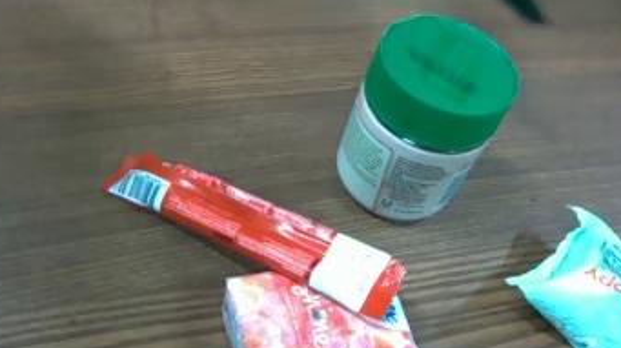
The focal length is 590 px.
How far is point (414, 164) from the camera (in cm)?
27.3
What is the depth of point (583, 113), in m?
0.39
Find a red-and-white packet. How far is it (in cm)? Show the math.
Position in the image: (323, 259)
Edge pixels: (244, 251), (268, 202)
Size in the image = √((268 − 244)² + (251 − 202)²) = 55 px
Actual size ≈ 2.5 cm
Distance = focal length × actual size / size in the image = 590 × 2.5 / 55 = 26.8 cm
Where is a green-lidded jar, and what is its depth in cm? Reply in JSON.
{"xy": [441, 88], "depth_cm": 25.4}
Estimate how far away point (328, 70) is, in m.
0.37
